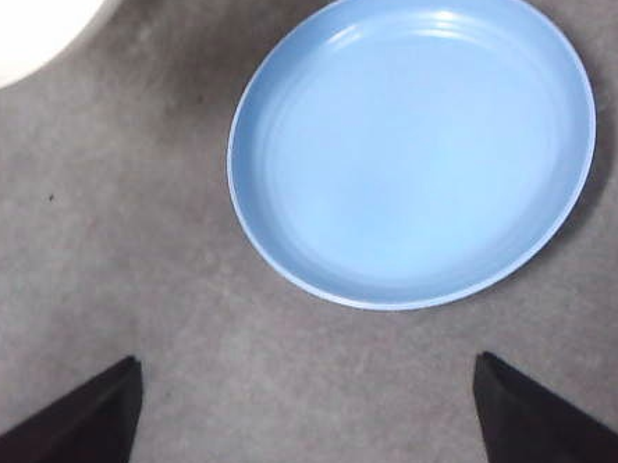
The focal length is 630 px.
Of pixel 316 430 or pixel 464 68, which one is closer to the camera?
pixel 316 430

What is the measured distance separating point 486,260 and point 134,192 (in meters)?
0.227

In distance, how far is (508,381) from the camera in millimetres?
107

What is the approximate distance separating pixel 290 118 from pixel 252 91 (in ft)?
0.093

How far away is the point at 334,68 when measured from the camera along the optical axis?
388mm

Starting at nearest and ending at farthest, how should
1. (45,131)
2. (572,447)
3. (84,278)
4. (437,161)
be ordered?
(572,447) < (437,161) < (84,278) < (45,131)

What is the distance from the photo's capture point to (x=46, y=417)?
0.315 ft

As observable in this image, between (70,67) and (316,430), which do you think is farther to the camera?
(70,67)

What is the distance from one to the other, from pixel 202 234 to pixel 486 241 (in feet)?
0.552

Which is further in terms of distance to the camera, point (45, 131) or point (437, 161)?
point (45, 131)

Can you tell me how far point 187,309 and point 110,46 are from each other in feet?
0.701

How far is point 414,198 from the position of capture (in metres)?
0.348

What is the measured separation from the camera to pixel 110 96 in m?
0.442

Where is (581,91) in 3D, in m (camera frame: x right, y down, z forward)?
(0.138, -0.071, 0.318)

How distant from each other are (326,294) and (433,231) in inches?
2.66

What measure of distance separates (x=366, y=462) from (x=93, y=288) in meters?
0.199

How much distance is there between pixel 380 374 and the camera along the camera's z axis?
12.82 inches

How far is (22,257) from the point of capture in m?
0.418

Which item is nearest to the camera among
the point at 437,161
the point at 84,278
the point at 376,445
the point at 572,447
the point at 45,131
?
the point at 572,447

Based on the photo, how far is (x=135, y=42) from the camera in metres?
0.452

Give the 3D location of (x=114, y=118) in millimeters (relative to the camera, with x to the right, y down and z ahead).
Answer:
(-134, -78, 434)

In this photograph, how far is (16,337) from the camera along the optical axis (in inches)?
15.67

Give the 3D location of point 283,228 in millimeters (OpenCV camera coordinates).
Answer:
(-15, -2, 360)
